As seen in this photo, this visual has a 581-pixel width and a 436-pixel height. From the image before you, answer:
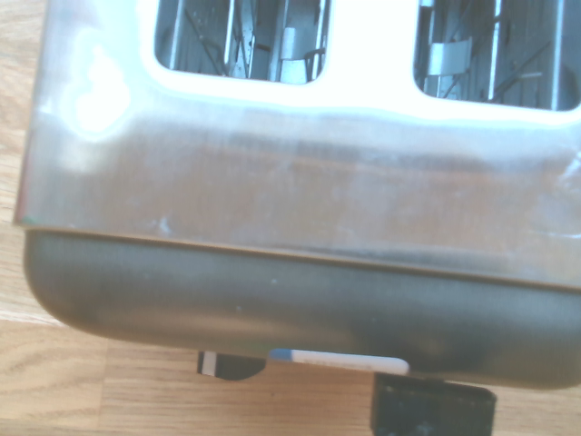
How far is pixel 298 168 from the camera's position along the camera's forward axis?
119 millimetres

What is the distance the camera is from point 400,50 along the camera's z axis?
0.397 ft

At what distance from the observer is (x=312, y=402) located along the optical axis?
287mm

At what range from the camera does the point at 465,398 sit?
0.159m

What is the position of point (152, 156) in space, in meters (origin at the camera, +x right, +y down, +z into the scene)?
(-0.030, -0.012, 0.120)

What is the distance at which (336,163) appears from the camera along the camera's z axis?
119 millimetres

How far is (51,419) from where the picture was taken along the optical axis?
11.36 inches

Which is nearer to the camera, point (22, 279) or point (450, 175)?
point (450, 175)

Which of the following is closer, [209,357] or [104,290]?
[104,290]

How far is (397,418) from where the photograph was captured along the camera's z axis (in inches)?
6.25

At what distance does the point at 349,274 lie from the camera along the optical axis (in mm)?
119

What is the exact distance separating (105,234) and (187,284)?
21 millimetres

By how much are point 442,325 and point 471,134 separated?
0.042 metres

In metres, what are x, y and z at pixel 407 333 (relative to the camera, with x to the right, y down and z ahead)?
(0.025, 0.027, 0.121)

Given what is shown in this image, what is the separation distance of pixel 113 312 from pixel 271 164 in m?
0.050

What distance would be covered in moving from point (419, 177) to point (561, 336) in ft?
0.152

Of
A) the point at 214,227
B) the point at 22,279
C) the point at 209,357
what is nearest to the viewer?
the point at 214,227

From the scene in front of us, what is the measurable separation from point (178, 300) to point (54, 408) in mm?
210

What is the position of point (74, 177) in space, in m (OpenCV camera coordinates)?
(-0.048, -0.008, 0.123)

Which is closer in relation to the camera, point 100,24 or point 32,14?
point 100,24

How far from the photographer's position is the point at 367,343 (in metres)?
0.123

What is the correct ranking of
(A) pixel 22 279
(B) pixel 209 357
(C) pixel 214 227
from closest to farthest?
1. (C) pixel 214 227
2. (B) pixel 209 357
3. (A) pixel 22 279

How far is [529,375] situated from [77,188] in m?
0.109
